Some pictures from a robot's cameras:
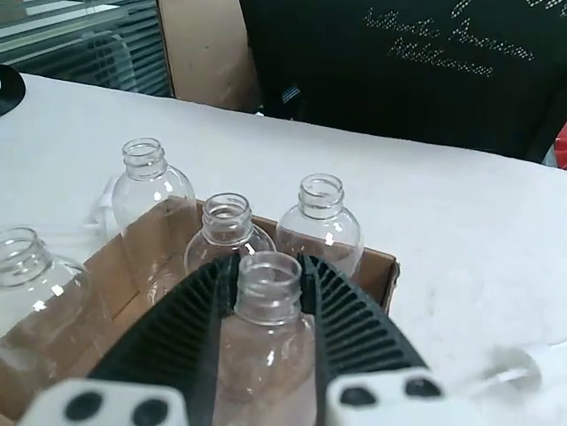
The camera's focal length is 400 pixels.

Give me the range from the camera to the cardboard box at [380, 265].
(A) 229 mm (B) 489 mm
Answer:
A
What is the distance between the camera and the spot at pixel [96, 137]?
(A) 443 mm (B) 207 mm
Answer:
A
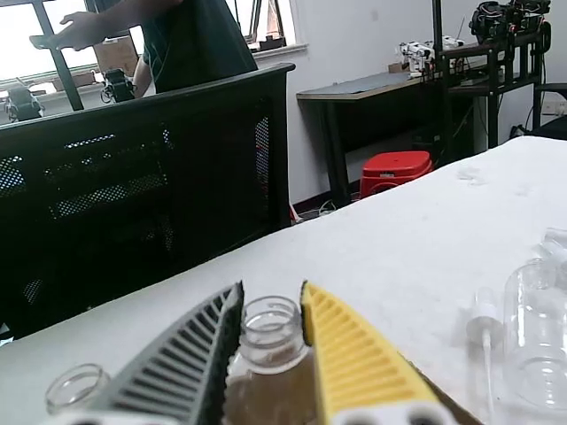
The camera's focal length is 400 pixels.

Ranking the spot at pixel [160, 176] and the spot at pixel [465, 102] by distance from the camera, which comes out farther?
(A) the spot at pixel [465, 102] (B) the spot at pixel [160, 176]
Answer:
A
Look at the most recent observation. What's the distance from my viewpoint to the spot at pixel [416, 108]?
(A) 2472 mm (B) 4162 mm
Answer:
A
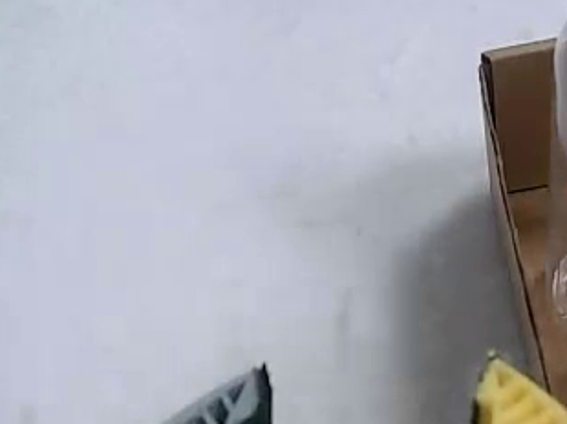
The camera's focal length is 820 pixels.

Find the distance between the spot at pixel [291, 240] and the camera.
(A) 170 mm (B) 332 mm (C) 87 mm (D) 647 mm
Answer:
B
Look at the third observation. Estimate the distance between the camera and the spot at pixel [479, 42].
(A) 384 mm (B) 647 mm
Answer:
A
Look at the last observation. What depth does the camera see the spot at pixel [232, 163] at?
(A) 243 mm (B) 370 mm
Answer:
B
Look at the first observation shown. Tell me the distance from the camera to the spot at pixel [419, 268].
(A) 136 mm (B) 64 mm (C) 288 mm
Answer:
C
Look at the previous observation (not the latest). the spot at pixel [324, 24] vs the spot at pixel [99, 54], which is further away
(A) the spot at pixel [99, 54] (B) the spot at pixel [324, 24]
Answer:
B
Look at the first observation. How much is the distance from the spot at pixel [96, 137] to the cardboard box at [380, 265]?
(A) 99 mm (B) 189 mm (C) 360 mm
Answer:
C
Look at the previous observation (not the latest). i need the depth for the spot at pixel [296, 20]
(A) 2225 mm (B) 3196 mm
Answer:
A
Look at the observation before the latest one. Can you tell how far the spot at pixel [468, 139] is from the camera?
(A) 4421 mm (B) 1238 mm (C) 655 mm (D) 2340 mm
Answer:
D
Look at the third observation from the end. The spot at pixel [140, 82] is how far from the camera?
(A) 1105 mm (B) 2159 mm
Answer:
A
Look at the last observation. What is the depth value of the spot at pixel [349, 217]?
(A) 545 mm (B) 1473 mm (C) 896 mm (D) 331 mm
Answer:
D
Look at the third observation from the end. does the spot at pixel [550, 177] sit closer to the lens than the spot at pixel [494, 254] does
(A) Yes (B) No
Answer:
B
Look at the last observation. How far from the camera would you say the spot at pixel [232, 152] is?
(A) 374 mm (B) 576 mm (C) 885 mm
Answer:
A
